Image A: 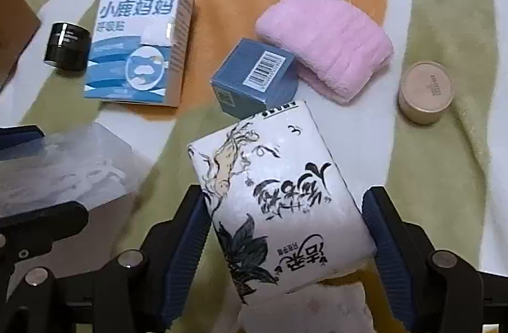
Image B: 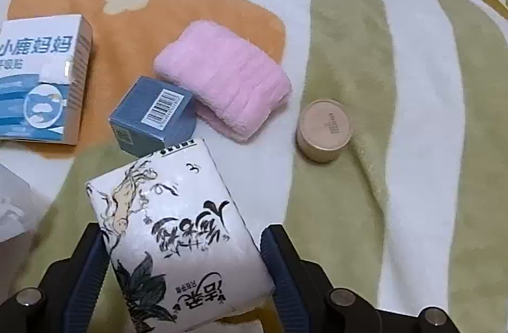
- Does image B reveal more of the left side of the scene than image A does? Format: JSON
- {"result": "no"}
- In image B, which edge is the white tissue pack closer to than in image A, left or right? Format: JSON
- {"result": "left"}
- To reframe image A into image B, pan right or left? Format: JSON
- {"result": "right"}
